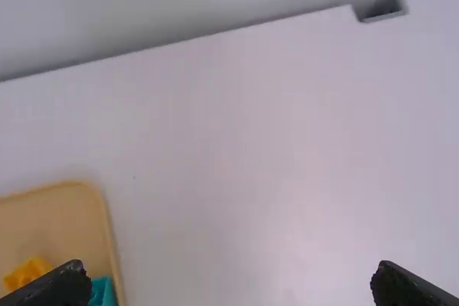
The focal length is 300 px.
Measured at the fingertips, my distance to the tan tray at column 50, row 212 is 26 cm.
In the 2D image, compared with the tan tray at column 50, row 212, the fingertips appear lower.
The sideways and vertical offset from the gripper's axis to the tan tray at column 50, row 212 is 17 cm to the left and 9 cm down.
